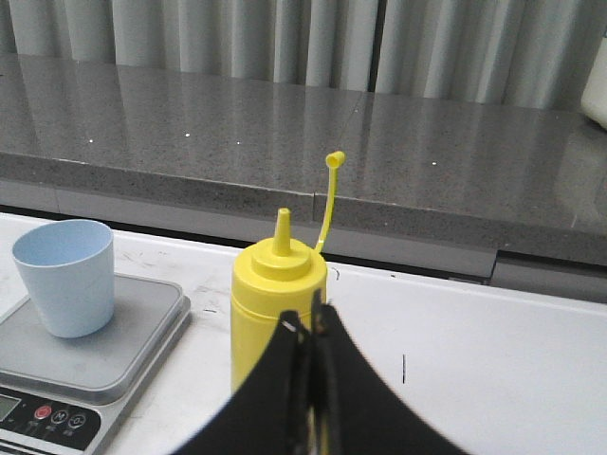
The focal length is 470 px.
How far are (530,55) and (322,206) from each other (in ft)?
2.38

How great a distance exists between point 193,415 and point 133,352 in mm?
73

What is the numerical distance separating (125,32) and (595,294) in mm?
1115

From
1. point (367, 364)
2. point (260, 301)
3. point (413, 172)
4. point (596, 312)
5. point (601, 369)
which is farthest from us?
point (413, 172)

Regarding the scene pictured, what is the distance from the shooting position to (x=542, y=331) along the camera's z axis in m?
0.51

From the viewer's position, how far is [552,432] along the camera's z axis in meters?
0.40

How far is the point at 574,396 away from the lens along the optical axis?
432mm

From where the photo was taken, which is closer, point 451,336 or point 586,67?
point 451,336

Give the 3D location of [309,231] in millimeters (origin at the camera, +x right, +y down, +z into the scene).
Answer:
(11, 19, 587)

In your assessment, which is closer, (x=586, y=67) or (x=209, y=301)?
(x=209, y=301)

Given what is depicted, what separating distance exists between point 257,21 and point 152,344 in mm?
881

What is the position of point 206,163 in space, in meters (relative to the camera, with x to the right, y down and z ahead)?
(-0.127, -0.072, 0.631)

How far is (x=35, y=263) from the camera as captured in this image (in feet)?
1.29

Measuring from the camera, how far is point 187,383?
1.363 ft

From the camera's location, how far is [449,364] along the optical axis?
459 millimetres

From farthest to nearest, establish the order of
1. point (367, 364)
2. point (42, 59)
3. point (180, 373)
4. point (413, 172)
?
point (42, 59) > point (413, 172) > point (180, 373) > point (367, 364)

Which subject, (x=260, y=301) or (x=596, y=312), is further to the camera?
(x=596, y=312)

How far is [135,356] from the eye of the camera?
1.296ft

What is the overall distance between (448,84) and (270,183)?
64.6 cm

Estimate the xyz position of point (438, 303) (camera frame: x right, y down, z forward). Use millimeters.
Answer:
(160, 101, 543)

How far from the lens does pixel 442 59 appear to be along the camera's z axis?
3.341 feet

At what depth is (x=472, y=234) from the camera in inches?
21.52

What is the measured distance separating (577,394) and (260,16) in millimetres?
970
